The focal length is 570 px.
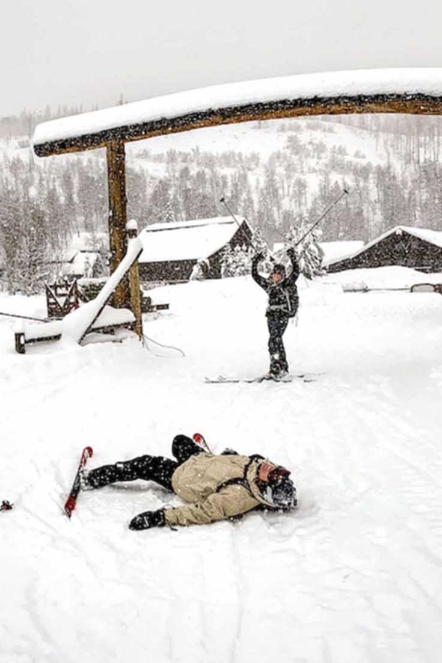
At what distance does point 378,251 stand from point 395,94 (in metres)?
37.3

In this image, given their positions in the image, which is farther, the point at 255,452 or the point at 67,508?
the point at 255,452

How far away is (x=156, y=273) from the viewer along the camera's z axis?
148ft

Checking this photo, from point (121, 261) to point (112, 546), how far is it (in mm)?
6844

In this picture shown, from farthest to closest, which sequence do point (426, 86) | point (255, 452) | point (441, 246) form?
point (441, 246) → point (426, 86) → point (255, 452)

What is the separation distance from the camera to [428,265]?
140 ft

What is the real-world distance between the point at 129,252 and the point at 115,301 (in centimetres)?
105

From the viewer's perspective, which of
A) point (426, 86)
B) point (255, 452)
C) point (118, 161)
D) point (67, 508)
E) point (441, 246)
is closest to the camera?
point (67, 508)

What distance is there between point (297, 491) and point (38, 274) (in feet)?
136

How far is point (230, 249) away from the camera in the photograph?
150ft

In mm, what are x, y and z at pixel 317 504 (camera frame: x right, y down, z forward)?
(682, 1219, 4057)

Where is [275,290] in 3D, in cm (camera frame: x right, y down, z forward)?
(82, -62, 865)

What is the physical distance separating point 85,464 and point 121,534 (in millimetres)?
1223

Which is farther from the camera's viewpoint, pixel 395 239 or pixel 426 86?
pixel 395 239

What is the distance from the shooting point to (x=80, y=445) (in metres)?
5.21

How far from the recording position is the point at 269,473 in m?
3.77

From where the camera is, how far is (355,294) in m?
27.8

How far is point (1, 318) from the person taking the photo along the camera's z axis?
21265 millimetres

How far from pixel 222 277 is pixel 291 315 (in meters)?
36.0

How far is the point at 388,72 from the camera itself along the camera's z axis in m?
8.06

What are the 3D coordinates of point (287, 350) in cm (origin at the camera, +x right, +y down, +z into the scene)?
(135, 39, 1174)

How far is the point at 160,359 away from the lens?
31.6 ft

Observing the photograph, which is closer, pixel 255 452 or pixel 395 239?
pixel 255 452
